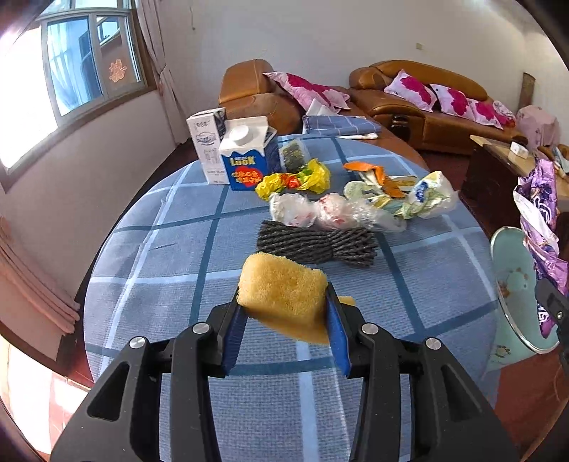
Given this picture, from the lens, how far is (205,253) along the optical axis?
25.8 cm

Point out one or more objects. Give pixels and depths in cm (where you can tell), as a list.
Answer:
- blue checked tablecloth (178, 284): 22.7 cm
- yellow wrapper (295, 180): 29.6 cm
- yellow sponge (281, 288): 9.7 cm
- bag (541, 220)
- basin (516, 284)
- dark knitted cloth (317, 242): 21.4 cm

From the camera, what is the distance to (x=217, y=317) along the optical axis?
85 mm

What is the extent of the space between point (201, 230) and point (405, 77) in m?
2.349

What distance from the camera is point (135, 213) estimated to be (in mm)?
332

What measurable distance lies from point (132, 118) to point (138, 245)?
1.857 m

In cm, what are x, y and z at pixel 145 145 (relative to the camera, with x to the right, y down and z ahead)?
(-127.7, -81.2, 159.5)

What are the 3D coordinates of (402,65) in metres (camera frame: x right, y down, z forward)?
(1.244, -1.778, 1.549)

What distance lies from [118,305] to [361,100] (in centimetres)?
209.3

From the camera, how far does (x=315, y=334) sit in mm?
99

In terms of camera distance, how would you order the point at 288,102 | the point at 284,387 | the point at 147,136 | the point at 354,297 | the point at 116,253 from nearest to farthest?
the point at 284,387
the point at 354,297
the point at 116,253
the point at 288,102
the point at 147,136

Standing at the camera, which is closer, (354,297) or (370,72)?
(354,297)

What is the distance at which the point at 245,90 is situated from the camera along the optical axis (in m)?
1.052

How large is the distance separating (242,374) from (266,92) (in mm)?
1307

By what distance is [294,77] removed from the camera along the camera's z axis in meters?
1.134

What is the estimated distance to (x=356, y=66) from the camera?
1.818 metres

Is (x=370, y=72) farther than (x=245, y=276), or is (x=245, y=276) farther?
(x=370, y=72)

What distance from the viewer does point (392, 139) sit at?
37.03 inches
